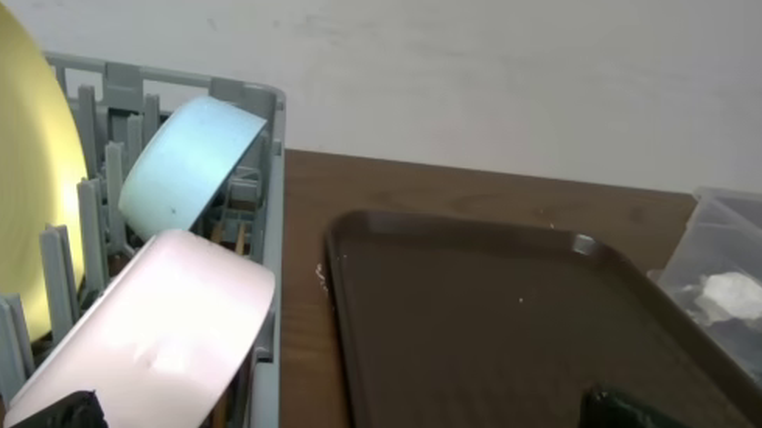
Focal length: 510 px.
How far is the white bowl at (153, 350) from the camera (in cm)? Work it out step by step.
True size ≈ 5.4 cm
Opposite edges: (87, 311), (207, 415)
Size in the image = sqrt((207 - 87)^2 + (415 - 311)^2) = 159 px
Depth = focal length * true size / size in the image = 510 * 5.4 / 159 = 17.3 cm
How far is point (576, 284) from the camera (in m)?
0.46
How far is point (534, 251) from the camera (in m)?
0.49
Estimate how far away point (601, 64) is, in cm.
59.5
